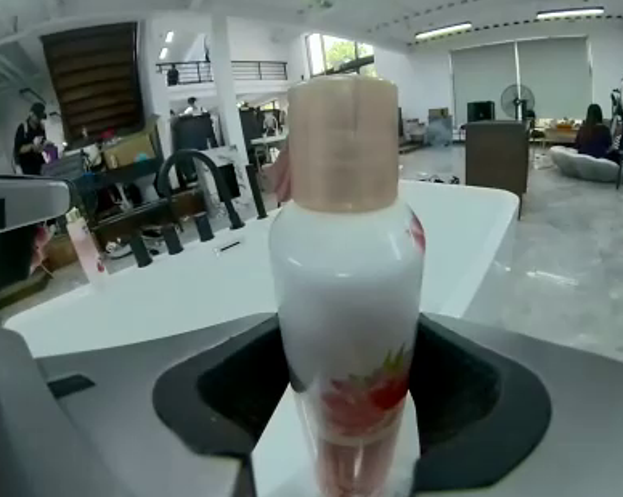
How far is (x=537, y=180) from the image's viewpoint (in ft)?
6.71

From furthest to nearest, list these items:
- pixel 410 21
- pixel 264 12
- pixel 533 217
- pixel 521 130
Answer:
pixel 410 21
pixel 264 12
pixel 533 217
pixel 521 130

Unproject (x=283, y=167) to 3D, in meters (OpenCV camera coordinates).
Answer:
(-0.224, -0.604, 1.768)

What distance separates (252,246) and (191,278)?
0.21m

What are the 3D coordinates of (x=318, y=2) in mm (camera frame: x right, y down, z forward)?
(-47, -3711, 2540)

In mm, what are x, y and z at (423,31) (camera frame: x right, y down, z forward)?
(2154, -4346, 3296)

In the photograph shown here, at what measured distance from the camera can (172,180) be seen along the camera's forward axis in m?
2.99

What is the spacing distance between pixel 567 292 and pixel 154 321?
171.5cm

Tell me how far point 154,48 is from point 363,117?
3854mm

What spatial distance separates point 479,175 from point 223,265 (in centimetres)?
186.9

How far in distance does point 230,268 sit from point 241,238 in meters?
0.10

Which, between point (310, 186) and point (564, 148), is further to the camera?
point (564, 148)

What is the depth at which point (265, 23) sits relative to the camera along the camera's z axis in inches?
106.79

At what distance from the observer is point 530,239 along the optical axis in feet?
4.17

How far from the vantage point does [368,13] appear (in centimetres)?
293.3

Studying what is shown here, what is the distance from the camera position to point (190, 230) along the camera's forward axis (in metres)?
2.66

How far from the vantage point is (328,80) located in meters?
0.05

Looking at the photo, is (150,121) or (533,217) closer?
(533,217)

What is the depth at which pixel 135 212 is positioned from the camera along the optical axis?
2.42 metres

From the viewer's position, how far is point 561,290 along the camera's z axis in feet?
2.86

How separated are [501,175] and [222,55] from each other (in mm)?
3601

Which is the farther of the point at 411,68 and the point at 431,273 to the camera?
the point at 411,68

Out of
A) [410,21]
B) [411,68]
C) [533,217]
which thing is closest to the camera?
[533,217]
